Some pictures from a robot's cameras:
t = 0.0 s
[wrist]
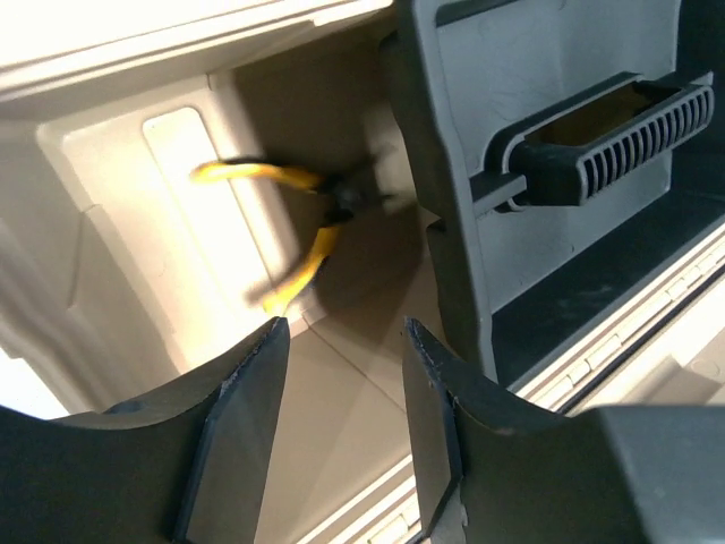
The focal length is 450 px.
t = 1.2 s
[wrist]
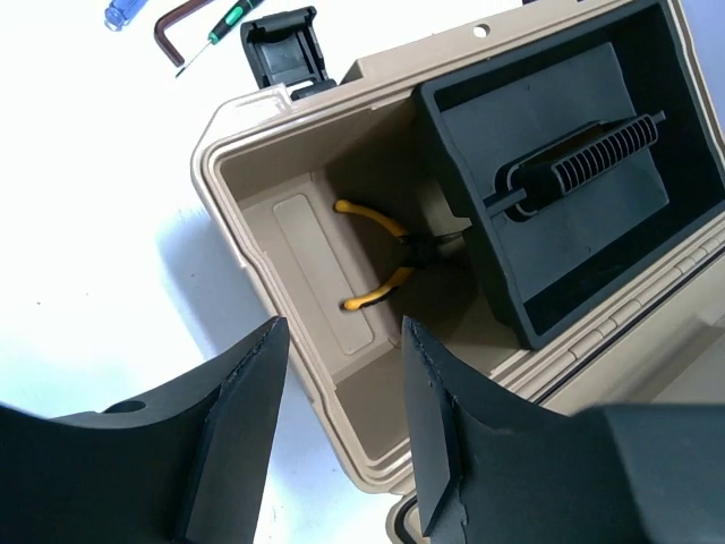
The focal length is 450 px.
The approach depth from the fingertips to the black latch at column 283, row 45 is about 8.9 inches.
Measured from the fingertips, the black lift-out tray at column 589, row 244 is 13.3 inches away.
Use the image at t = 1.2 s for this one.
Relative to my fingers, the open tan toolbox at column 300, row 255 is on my left.
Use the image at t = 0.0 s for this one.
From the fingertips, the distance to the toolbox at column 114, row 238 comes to 7.6 inches.
